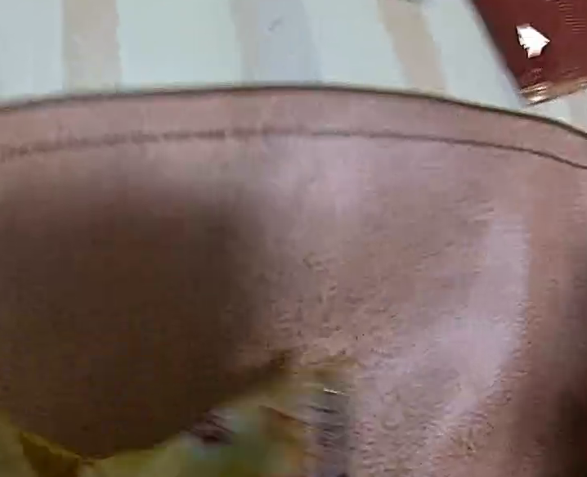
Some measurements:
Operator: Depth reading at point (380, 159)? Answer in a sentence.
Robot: It's about 12.8 cm away.
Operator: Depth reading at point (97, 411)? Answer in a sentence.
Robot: It's about 10.1 cm away.
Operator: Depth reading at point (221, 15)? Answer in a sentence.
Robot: It's about 12.3 cm away.
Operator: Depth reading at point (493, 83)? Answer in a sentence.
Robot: It's about 14.5 cm away.
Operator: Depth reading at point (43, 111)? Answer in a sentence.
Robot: It's about 10.5 cm away.
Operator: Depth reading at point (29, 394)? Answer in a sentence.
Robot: It's about 9.7 cm away.
